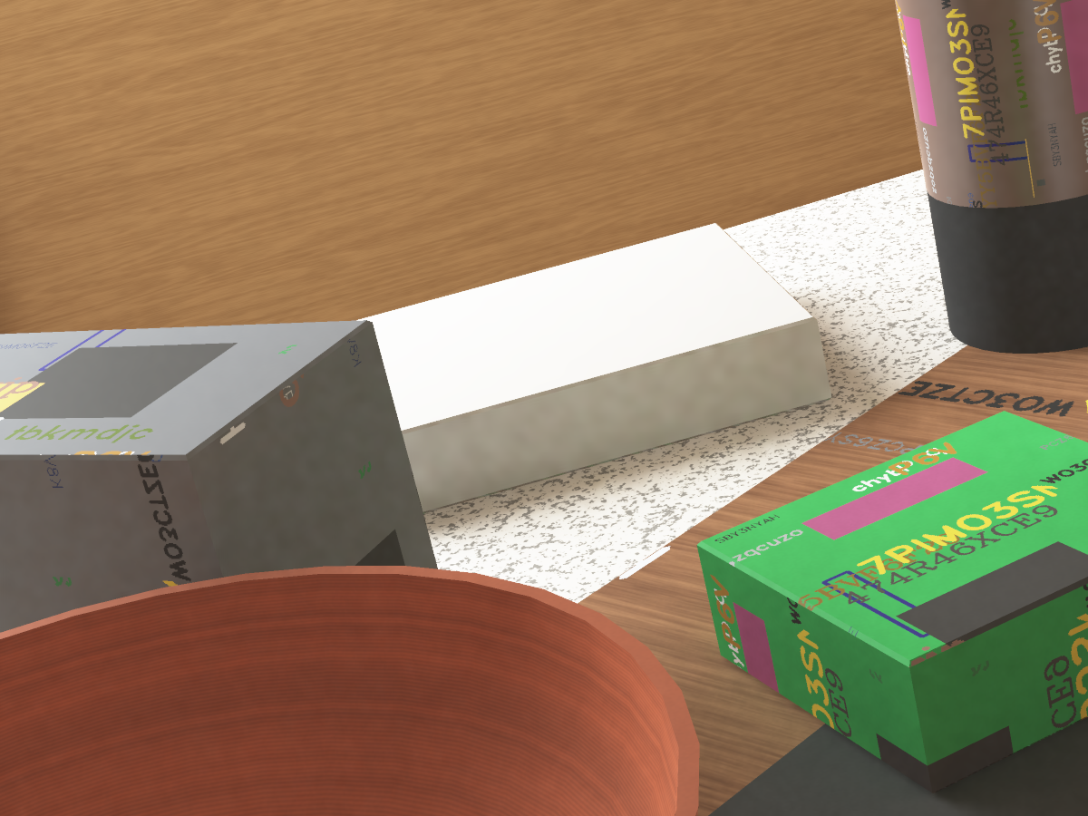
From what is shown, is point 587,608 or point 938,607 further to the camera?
point 938,607

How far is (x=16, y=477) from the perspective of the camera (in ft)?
1.434

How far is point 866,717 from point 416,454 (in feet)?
0.599

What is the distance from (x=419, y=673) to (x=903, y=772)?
89 mm

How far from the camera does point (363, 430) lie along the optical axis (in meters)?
0.463

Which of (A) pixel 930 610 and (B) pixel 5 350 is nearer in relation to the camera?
(A) pixel 930 610

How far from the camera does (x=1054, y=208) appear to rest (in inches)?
21.70

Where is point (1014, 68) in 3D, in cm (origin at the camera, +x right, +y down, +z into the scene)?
(11.5, -8.3, 53.9)

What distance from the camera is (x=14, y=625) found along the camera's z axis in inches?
17.96

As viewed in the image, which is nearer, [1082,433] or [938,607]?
[938,607]

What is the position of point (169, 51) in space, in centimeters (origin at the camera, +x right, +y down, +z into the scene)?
(-44.2, -42.1, 260.6)

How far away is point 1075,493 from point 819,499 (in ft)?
0.172

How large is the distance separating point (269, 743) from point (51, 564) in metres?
0.071

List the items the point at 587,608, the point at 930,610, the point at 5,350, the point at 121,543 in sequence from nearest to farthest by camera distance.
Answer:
the point at 587,608 < the point at 930,610 < the point at 121,543 < the point at 5,350

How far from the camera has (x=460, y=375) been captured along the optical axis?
0.581m

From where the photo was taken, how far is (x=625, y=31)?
2714mm

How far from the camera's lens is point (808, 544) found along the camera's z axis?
1.419 ft

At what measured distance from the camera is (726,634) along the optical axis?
448 millimetres

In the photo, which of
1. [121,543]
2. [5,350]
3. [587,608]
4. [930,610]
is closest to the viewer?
[587,608]

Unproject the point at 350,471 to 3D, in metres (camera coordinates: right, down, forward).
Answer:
(-0.040, 0.013, 0.459)

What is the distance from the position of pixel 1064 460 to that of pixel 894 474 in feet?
0.113

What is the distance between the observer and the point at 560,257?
2788 millimetres

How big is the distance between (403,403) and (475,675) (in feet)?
0.644
